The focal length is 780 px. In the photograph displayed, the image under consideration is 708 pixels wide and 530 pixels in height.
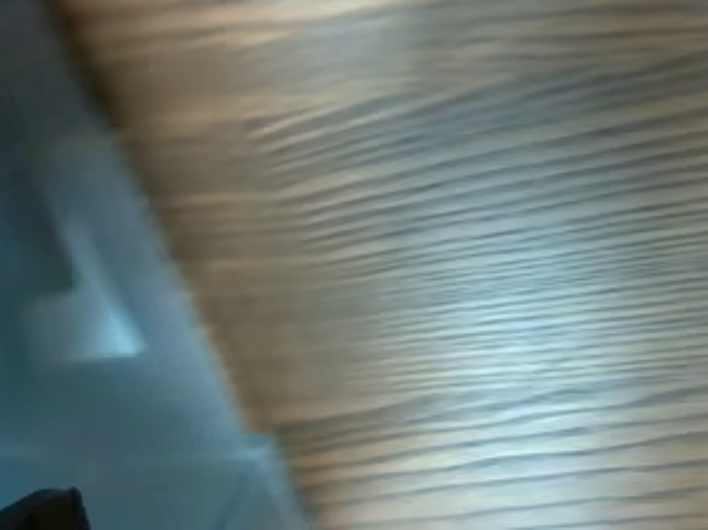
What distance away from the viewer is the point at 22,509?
0.292ft

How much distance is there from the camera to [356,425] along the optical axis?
9.57 inches

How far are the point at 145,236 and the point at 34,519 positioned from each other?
0.138 m

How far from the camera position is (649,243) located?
187 mm

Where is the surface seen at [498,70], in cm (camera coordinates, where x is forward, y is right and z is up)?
(17.5, 3.3, 4.5)

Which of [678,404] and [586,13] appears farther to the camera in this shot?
[678,404]

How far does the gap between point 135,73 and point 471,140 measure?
0.278 feet

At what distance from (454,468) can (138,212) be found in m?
0.121

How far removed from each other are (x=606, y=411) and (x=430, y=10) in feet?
0.399

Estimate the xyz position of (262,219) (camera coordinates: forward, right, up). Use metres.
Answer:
(0.212, -0.023, 0.012)

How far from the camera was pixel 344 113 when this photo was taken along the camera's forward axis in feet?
0.624

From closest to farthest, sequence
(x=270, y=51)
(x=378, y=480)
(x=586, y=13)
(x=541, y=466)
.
1. (x=586, y=13)
2. (x=270, y=51)
3. (x=541, y=466)
4. (x=378, y=480)

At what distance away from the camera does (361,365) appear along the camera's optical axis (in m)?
0.230

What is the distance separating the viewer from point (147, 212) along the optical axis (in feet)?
0.722

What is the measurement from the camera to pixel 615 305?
0.651 ft

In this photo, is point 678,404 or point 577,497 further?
point 577,497

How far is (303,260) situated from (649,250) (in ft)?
0.300

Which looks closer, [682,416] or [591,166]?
[591,166]

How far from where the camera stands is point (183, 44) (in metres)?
0.192

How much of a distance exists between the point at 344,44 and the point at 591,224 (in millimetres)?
74

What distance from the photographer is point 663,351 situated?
0.201 meters

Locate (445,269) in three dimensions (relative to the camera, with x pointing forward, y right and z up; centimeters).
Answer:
(20.6, 2.5, -0.1)

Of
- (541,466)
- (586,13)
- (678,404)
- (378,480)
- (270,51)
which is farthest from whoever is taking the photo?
(378,480)
